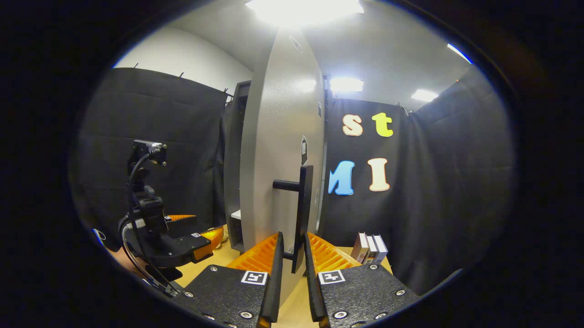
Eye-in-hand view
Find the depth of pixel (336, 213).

0.845 m

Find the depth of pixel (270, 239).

0.118 m

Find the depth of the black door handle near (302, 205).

0.117 m

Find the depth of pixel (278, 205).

0.143 m

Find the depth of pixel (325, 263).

0.078 m

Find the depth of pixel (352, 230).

0.791 m

